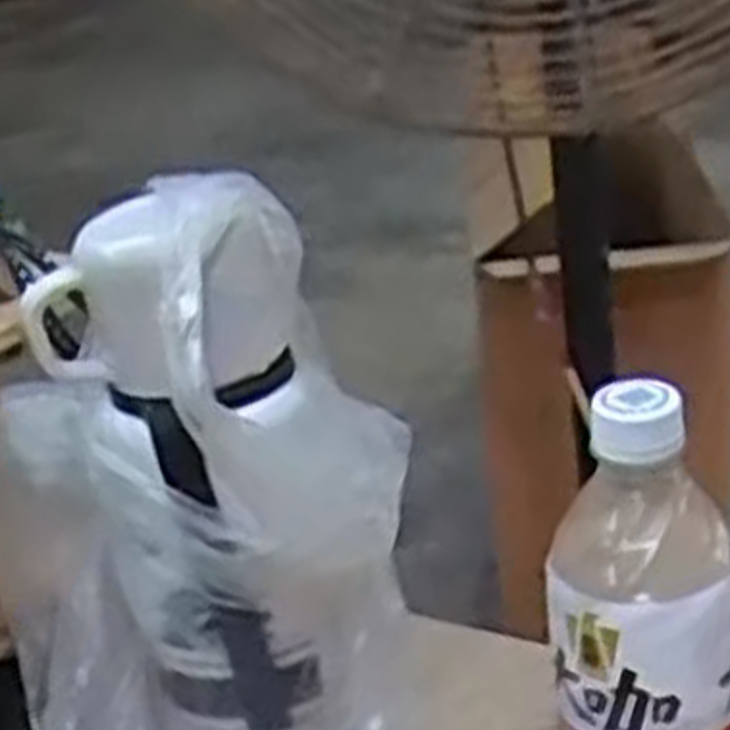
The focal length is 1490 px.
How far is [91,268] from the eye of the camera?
0.48 m

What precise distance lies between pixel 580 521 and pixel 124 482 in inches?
6.23

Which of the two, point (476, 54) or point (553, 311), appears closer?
point (476, 54)

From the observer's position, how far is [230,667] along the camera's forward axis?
510 millimetres

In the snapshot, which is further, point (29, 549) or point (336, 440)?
point (29, 549)

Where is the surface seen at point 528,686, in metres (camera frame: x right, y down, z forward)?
(0.075, 0.147, 0.671)

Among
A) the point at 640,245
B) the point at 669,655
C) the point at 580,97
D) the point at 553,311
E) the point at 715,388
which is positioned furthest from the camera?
the point at 715,388

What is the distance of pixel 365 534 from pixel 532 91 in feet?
1.84

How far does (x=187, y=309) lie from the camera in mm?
453

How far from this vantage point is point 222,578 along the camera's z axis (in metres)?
0.49

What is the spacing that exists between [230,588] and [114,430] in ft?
0.21

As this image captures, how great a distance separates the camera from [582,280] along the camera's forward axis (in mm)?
1147

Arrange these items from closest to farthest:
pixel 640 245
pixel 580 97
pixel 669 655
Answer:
pixel 669 655 < pixel 580 97 < pixel 640 245

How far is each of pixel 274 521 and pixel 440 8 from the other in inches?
20.16

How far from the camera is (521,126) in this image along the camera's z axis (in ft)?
3.37

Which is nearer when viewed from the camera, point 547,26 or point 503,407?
point 547,26

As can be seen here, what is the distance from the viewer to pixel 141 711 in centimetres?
52.9

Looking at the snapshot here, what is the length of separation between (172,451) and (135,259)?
61 millimetres

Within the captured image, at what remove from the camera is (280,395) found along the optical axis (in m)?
0.50

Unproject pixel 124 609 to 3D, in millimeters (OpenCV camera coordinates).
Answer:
(-84, 86, 525)

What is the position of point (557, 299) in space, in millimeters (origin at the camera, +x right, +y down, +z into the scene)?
(148, -50, 1141)

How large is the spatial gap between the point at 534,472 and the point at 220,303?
3.422ft

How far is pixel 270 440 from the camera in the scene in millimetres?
471
